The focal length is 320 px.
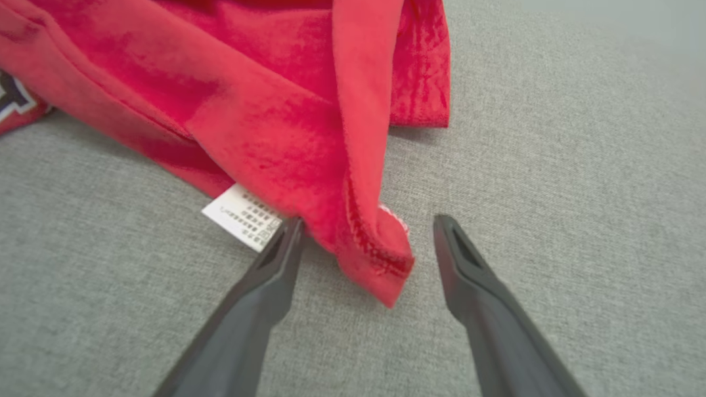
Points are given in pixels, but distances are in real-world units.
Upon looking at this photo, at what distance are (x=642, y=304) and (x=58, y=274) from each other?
0.229m

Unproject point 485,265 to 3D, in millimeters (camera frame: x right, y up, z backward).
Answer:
(35, -18, -86)

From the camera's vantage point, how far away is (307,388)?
0.344ft

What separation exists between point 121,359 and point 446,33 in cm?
20.2

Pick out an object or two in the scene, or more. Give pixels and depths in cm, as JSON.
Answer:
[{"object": "white label", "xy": [243, 217], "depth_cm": 10.6}]

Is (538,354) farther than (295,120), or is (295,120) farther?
(295,120)

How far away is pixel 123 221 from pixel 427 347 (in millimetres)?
122

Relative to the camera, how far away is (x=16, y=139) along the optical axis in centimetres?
13.3

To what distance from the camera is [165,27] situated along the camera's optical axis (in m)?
0.110

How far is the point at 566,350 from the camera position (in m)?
0.121

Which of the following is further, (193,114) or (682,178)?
(682,178)

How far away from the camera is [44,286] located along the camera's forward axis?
109mm

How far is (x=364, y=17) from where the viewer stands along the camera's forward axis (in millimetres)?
120

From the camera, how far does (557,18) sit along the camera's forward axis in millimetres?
291

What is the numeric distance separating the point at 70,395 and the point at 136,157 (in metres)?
0.087

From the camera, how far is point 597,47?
26.5 centimetres

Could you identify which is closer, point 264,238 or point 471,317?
point 471,317

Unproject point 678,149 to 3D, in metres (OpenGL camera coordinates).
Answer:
(0.206, 0.031, -0.198)
